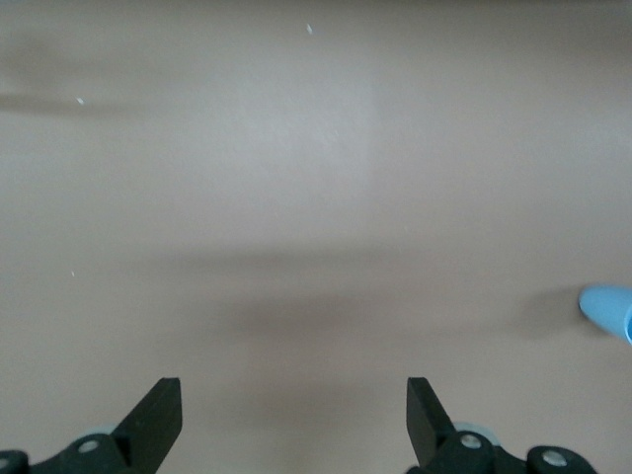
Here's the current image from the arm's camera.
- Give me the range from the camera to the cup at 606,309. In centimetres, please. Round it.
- 54 cm
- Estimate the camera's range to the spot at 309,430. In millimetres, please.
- 615 mm
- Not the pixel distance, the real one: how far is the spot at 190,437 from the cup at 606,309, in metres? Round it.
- 0.66 m
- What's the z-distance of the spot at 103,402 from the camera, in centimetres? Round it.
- 59 cm
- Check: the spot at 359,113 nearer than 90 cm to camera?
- yep
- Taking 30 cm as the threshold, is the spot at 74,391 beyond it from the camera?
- yep
